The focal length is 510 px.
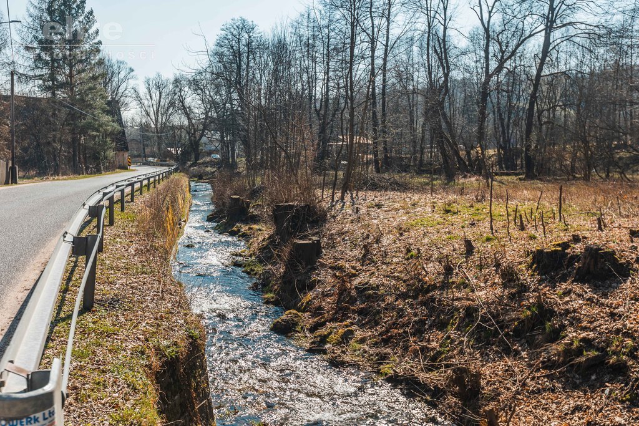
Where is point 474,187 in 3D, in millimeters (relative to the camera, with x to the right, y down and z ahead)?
(6115, -1009, 20078)

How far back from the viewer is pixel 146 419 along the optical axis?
3.75m

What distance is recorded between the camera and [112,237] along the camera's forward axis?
9.23 metres

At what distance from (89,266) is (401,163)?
99.4 feet

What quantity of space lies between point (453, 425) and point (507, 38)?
3003 cm

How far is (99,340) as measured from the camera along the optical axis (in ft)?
15.4

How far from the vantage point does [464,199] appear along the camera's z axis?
15141 mm

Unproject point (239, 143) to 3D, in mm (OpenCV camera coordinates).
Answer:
(-7130, -6207, 45625)

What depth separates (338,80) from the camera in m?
19.5

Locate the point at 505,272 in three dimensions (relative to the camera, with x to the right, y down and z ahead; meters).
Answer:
(2.76, 0.88, 7.58)

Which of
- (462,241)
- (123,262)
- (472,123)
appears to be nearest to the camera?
(123,262)

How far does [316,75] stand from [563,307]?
2680 cm

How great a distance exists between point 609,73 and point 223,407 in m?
33.2

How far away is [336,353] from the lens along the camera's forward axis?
768 cm

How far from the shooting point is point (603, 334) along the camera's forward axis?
5816 millimetres

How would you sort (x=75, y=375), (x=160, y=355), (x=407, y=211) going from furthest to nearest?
1. (x=407, y=211)
2. (x=160, y=355)
3. (x=75, y=375)

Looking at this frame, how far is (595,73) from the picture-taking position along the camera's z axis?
102 ft

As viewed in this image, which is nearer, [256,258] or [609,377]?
[609,377]

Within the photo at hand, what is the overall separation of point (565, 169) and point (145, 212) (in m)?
22.7

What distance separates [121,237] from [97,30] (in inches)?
1638

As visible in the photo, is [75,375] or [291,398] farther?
[291,398]

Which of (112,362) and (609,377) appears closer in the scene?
(112,362)

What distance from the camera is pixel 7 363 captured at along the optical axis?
1888mm
